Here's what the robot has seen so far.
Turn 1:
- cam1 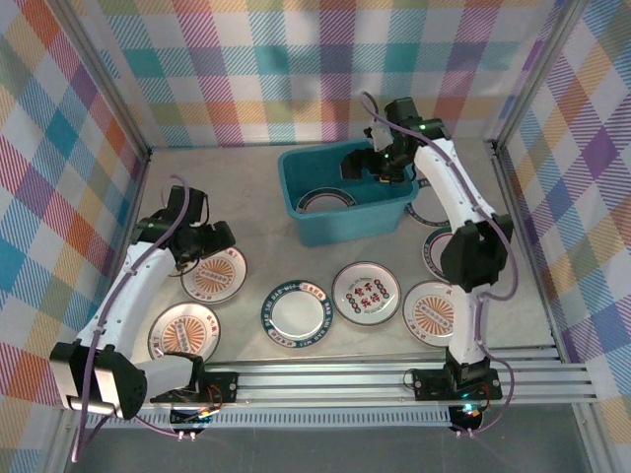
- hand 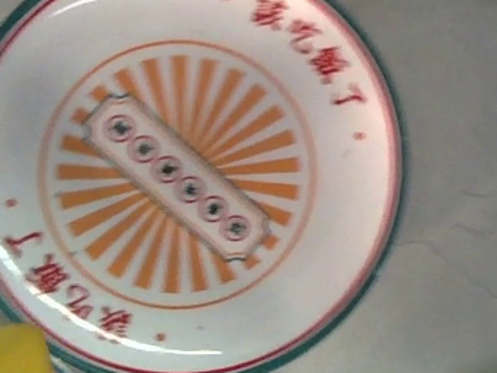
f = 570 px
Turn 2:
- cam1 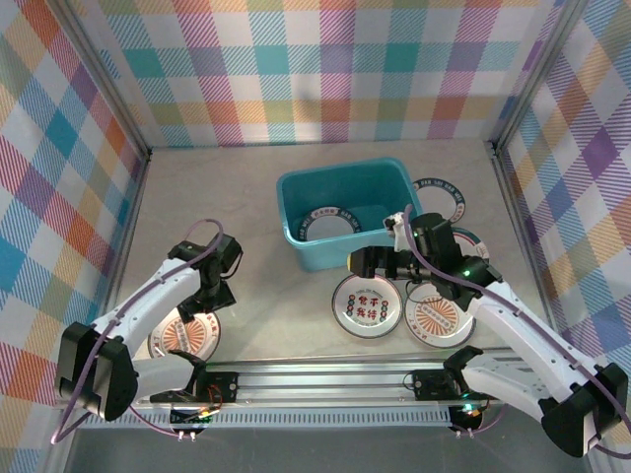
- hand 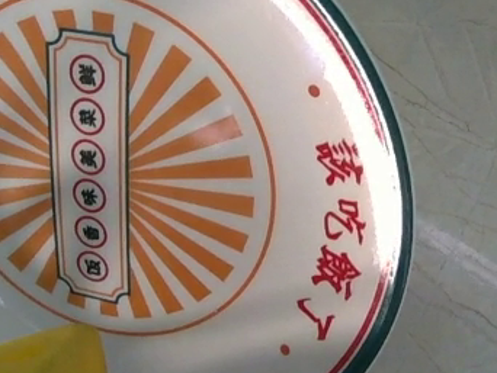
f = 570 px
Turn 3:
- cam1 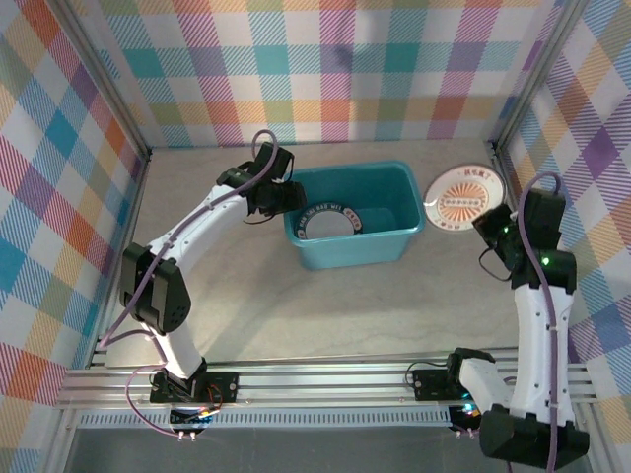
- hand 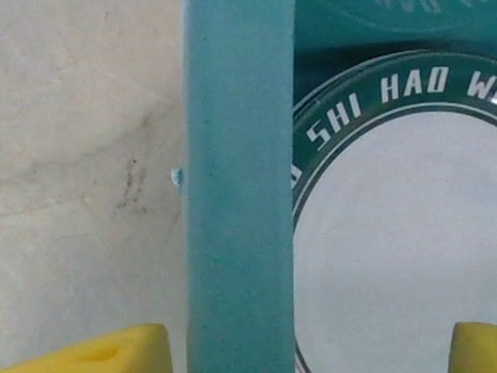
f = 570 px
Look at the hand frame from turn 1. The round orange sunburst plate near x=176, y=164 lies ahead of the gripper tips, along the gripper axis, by 0.144 m.
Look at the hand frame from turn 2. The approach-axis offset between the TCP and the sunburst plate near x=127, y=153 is 0.081 m.
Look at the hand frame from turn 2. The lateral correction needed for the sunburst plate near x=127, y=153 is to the left.
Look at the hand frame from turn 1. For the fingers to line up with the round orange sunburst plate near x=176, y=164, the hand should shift 0.055 m to the left.
